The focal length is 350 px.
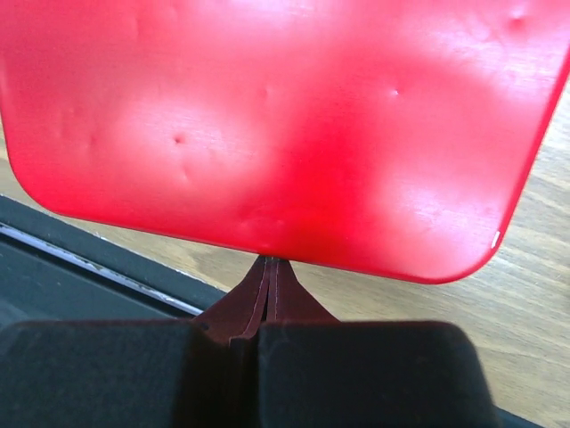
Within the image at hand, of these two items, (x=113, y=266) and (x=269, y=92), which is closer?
(x=269, y=92)

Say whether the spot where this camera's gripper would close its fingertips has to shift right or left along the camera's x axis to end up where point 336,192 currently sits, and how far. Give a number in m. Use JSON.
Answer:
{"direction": "right", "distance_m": 0.023}

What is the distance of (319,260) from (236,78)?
0.069 metres

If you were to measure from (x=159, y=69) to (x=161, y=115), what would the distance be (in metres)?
0.015

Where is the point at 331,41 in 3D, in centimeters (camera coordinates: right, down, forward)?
(1.4, -5.4, 10.7)

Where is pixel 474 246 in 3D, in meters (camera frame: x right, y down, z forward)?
(0.065, 0.011, 0.121)

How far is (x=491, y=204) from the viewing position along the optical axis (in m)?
0.116

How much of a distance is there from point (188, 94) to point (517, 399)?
0.802ft

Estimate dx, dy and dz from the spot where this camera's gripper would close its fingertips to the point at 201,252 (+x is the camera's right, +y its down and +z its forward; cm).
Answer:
(-4.5, 0.2, 5.8)

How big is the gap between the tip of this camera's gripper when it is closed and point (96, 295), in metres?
0.150

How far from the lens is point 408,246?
0.123 m

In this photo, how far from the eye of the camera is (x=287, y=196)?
12.4 cm

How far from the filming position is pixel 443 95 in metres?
0.107

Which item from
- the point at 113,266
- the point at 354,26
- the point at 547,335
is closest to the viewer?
the point at 354,26

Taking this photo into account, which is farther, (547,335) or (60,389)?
(547,335)

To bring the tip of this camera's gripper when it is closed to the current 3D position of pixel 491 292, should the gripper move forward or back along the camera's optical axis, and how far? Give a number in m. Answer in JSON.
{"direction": "forward", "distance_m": 0.039}

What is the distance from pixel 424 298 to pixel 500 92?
0.123 metres

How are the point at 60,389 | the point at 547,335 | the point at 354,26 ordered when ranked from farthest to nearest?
the point at 547,335, the point at 354,26, the point at 60,389

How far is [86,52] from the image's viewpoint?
4.66 inches

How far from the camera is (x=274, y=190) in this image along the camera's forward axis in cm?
12.4

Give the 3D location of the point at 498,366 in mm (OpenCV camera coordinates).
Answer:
(123, 87, 201)

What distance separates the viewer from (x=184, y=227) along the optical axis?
0.132 meters

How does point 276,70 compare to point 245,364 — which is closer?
point 245,364

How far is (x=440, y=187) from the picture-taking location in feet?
0.380

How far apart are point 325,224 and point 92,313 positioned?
0.636 ft

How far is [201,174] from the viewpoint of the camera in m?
0.126

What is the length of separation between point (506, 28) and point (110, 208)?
14.3 cm
